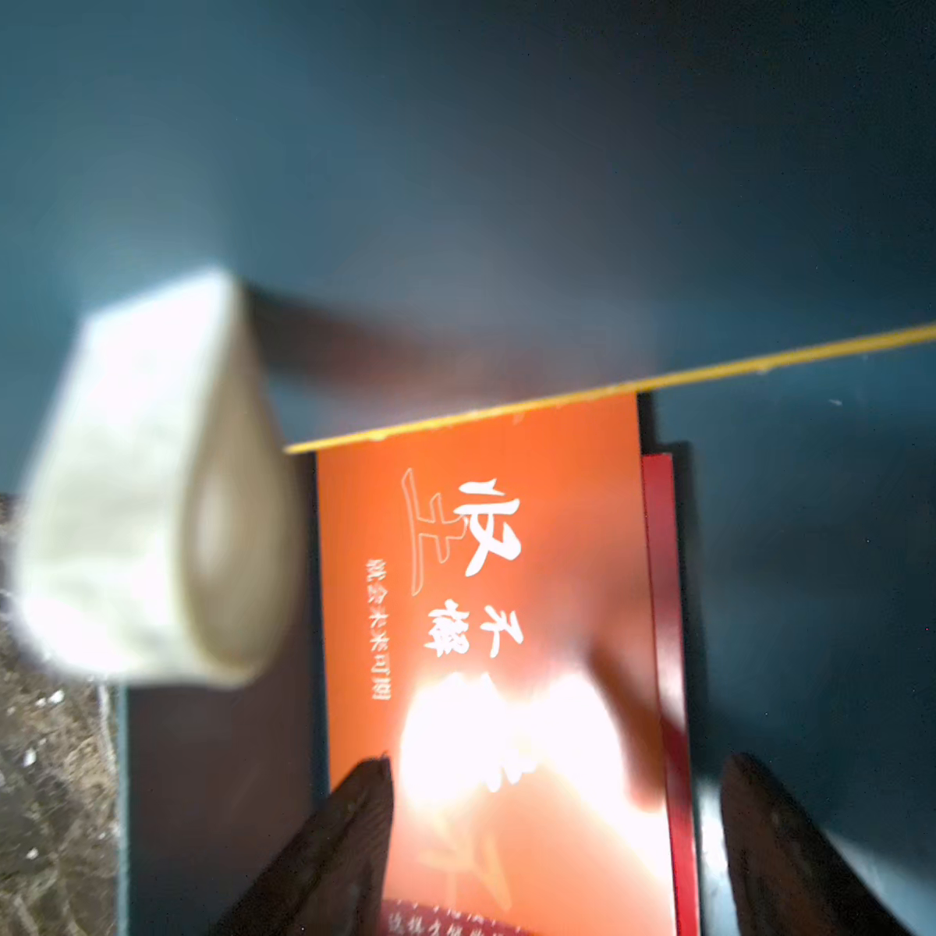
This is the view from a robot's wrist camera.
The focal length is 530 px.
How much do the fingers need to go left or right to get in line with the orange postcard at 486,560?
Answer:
Left 0.018 metres.
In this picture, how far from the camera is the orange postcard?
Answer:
0.143 metres.
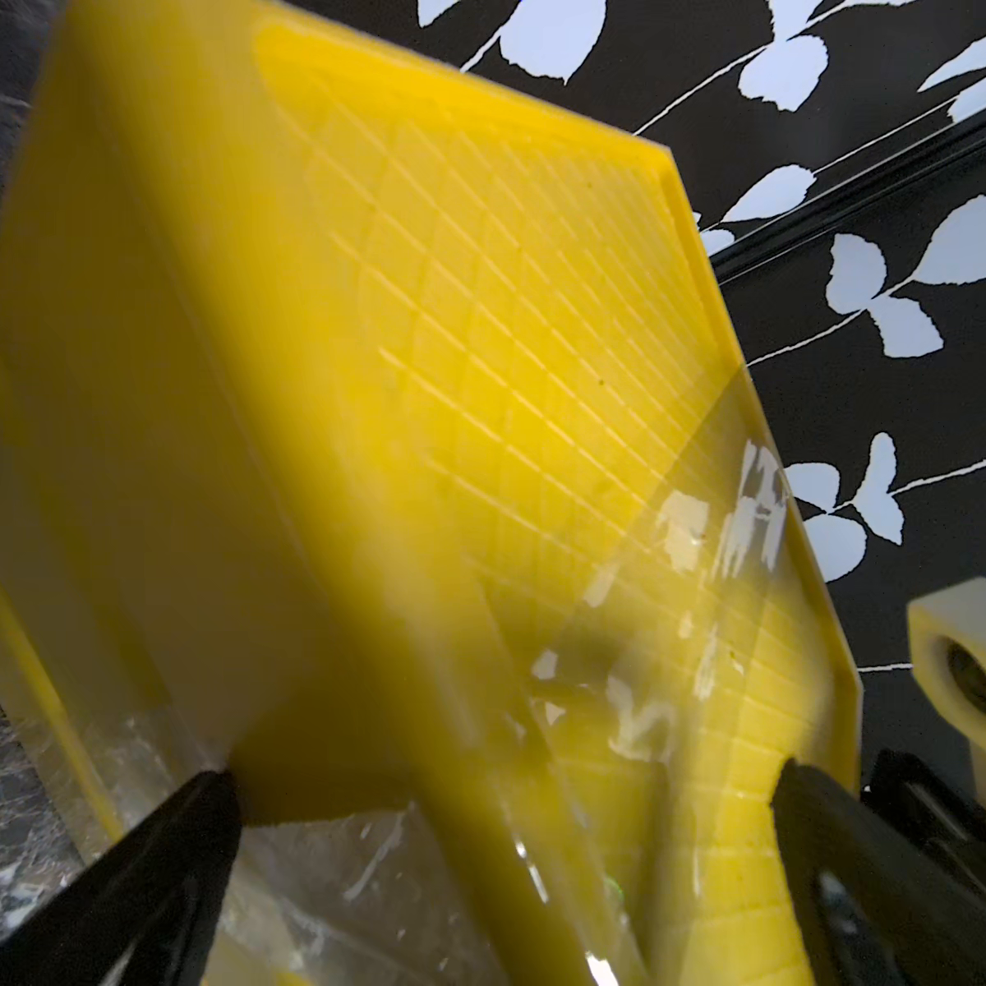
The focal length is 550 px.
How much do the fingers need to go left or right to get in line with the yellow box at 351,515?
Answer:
Left 0.017 metres.
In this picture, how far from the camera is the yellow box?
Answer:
0.062 metres.
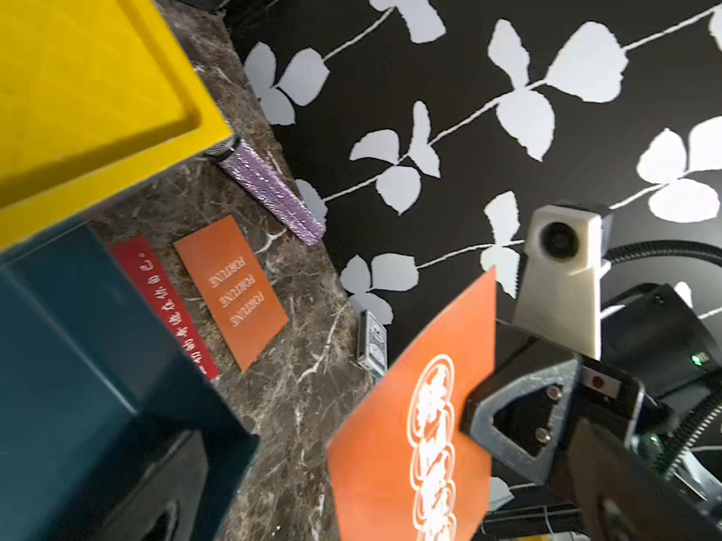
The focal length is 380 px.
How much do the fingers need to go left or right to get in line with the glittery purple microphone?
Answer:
Left 0.174 metres.
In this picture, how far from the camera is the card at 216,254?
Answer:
0.416 metres.
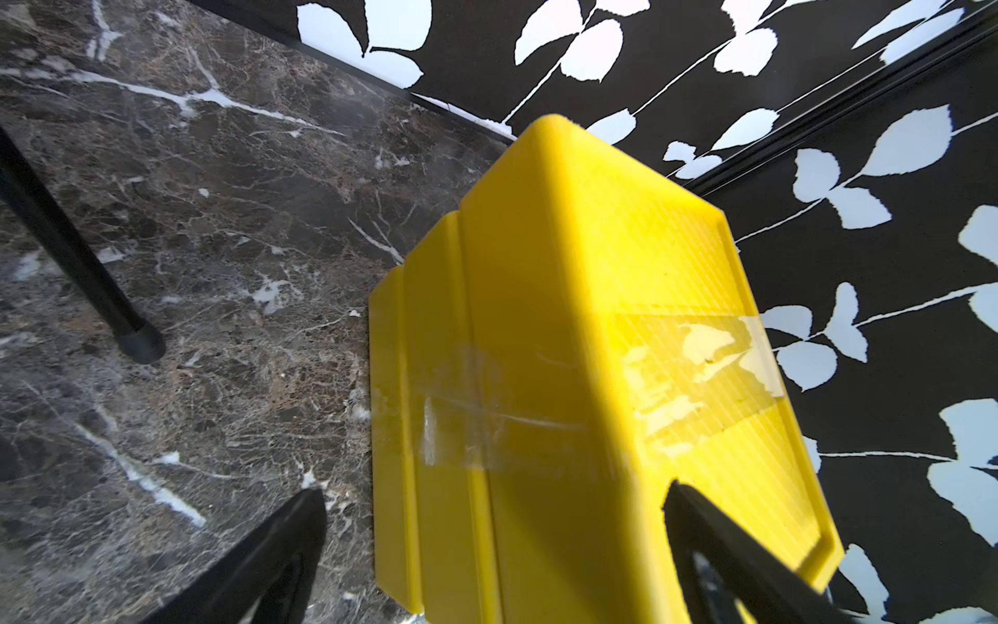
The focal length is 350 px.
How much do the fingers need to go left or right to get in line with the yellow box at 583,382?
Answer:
Right 0.032 metres.
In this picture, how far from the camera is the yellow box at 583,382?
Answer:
0.119 metres.
